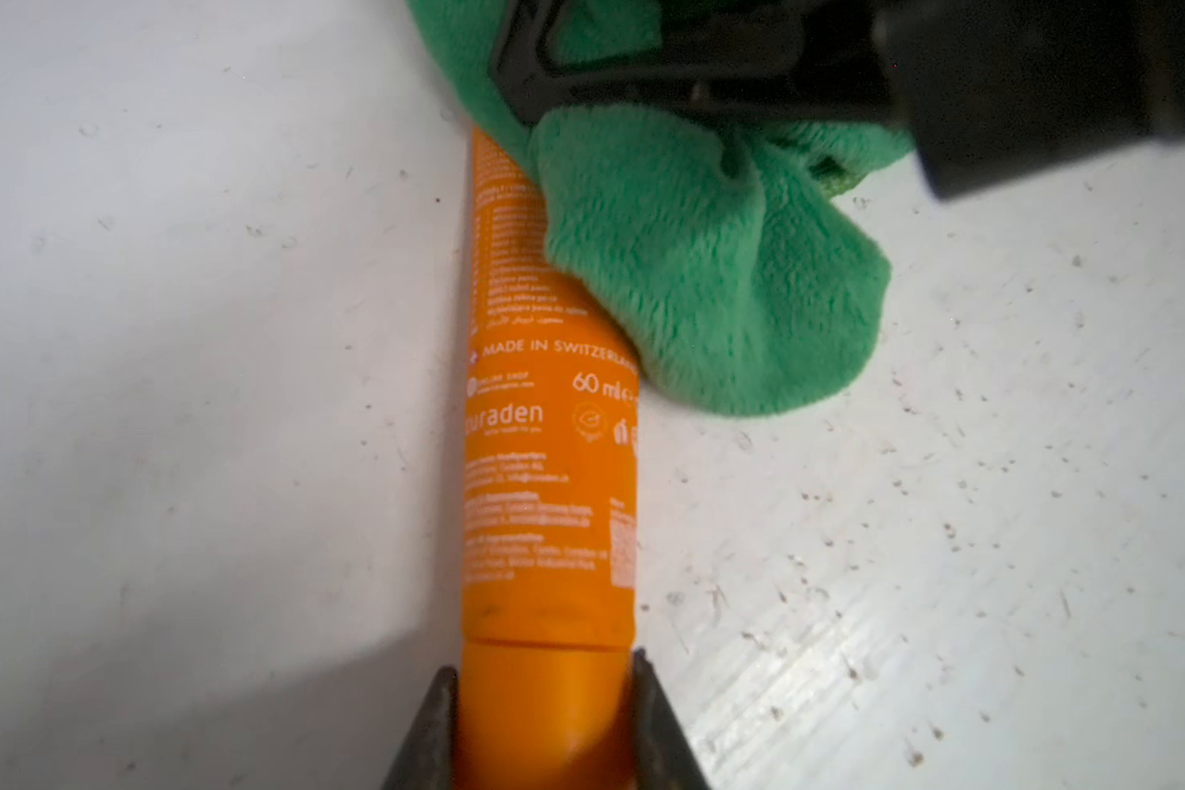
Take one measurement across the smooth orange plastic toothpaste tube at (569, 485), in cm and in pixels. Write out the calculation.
Real size ≈ 3.1 cm
Opposite edges: (464, 484), (636, 486)
Size in the image = sqrt((636 - 464)^2 + (486 - 484)^2) = 172 px
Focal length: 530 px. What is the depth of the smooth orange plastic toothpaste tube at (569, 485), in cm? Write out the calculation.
Depth = focal length * real size / size in the image = 530 * 3.1 / 172 = 9.6 cm
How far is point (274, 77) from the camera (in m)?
0.131
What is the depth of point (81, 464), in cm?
10.3
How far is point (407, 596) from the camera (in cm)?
10.2
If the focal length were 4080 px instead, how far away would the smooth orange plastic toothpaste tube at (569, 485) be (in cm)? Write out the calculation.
Depth = focal length * real size / size in the image = 4080 * 3.1 / 172 = 73.5 cm
